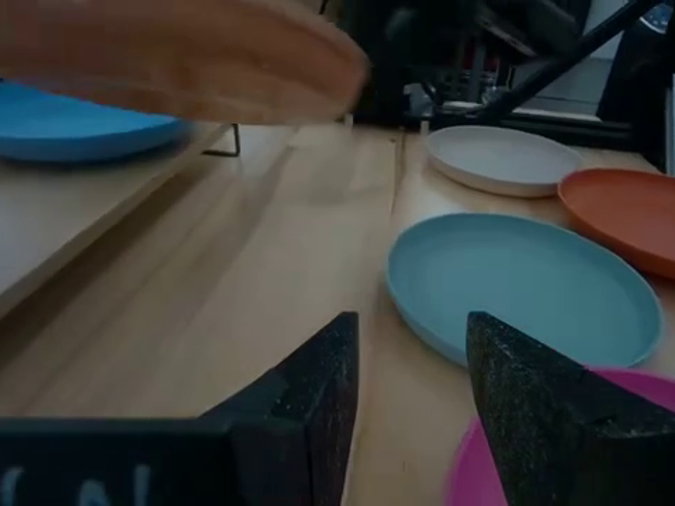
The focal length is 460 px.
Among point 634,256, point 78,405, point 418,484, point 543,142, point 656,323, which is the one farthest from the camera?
point 543,142

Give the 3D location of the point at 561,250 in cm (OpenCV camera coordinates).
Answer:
(18.4, -0.2, 35.8)

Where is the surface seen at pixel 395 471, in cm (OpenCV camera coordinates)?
(2.7, 9.9, 20.3)

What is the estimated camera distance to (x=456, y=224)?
0.38 metres

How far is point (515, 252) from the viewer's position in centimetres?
36.6

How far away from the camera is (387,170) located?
0.51 meters

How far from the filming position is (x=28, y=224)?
0.30 m

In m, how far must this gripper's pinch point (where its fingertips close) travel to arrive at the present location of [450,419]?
0.14

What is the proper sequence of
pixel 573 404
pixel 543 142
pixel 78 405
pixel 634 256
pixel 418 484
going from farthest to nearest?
pixel 543 142 → pixel 634 256 → pixel 78 405 → pixel 418 484 → pixel 573 404

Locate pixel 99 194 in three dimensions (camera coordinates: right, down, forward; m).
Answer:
(-0.166, -0.041, 0.334)

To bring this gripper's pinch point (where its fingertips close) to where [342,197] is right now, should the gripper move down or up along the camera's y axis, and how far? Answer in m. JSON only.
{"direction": "up", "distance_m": 0.074}

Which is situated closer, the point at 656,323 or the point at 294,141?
the point at 656,323

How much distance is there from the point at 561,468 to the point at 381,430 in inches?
6.73

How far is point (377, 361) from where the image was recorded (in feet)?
0.86

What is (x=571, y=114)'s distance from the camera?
25.28 inches

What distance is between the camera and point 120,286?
0.31 meters

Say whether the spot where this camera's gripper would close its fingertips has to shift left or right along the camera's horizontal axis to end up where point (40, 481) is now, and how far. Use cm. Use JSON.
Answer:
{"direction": "left", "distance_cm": 4.3}

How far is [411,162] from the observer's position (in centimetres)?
53.2

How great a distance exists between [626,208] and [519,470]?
44.1cm

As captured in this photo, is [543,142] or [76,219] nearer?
[76,219]

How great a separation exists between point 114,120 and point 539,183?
1.417 ft

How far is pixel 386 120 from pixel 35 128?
405mm

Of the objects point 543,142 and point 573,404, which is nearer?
point 573,404

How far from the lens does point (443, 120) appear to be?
632mm

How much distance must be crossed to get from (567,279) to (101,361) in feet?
1.04

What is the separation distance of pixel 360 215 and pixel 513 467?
34.7cm

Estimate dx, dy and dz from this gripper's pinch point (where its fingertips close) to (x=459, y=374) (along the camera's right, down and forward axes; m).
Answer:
(0.050, 0.049, 0.147)
